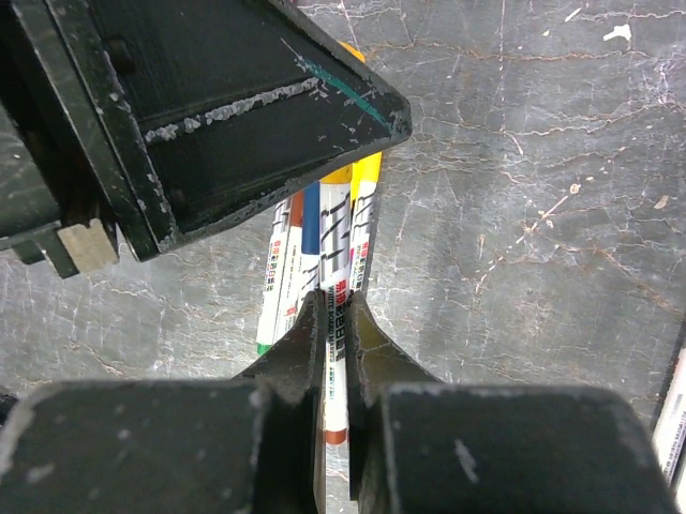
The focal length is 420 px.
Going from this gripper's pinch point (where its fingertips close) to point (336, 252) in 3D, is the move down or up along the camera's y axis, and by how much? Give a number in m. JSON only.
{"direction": "up", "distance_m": 0.019}

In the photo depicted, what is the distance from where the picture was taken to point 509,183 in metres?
0.21

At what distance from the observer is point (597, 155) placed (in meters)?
0.20

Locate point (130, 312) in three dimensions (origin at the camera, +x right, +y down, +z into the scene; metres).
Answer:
(-0.145, 0.037, 0.284)

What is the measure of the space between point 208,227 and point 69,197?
2.7cm

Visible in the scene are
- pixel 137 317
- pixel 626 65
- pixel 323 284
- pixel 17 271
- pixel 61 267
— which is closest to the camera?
pixel 61 267

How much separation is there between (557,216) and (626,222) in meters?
0.03

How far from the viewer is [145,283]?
0.28 meters

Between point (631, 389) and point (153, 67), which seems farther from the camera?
point (631, 389)

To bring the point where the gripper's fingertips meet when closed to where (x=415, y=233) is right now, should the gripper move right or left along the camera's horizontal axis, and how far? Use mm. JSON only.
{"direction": "right", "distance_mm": 40}

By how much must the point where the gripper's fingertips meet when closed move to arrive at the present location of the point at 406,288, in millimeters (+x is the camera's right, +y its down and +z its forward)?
(36, 0, 77)

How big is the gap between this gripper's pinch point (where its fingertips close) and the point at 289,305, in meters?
0.09

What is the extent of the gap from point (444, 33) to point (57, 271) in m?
0.21

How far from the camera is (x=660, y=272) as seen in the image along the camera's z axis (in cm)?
19.0

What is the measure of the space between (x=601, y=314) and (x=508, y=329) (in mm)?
43

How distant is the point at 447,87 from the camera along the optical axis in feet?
0.70

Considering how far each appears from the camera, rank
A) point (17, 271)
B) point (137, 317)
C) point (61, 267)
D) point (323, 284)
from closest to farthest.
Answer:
point (61, 267) < point (323, 284) < point (137, 317) < point (17, 271)

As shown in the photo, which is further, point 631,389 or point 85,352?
point 85,352

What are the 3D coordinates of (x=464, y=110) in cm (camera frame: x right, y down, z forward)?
(6.2, -7.5, 21.3)

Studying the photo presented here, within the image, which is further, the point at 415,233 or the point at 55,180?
the point at 415,233

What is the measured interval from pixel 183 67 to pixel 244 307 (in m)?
0.18

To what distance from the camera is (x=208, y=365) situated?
0.27 m

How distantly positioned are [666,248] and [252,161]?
19.1 cm

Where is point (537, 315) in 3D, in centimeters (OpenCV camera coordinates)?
(9.7, 2.8, 20.7)

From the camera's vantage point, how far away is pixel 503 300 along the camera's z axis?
0.21m

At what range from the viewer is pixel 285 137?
10.9 cm

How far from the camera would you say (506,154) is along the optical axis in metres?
0.21
